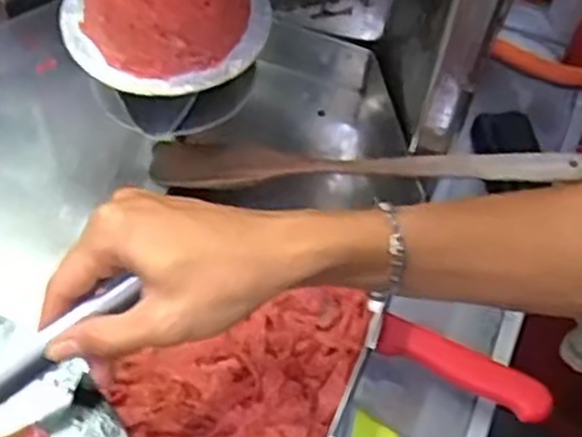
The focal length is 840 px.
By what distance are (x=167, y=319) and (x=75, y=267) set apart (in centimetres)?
5.6

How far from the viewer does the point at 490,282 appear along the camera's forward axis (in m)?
0.44

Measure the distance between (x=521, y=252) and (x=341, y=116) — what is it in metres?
0.35

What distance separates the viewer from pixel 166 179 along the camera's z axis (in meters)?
0.64

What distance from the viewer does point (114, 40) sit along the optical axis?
20.35 inches

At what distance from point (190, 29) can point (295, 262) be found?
7.19 inches

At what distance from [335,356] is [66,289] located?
0.701 feet

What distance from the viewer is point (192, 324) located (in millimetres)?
399

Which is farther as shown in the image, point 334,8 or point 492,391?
point 334,8

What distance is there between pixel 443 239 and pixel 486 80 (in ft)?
1.30

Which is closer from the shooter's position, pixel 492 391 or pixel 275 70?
pixel 492 391

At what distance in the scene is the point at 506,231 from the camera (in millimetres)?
441

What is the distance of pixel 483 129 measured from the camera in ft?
2.46

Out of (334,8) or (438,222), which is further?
(334,8)

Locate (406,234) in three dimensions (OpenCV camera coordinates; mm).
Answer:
(57, 8, 422)

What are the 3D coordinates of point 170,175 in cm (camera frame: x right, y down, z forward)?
(-9.2, -3.3, 63.8)

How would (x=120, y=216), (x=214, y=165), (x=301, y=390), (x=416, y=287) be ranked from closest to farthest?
(x=120, y=216) < (x=416, y=287) < (x=301, y=390) < (x=214, y=165)

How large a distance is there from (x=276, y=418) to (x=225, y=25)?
248mm

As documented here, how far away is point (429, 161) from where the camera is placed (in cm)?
62.5

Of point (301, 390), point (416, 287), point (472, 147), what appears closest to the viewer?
point (416, 287)

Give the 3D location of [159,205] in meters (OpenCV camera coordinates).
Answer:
(-0.065, -0.006, 0.408)

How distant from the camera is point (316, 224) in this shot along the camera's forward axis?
0.41 m

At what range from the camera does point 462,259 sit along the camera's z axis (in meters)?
0.43
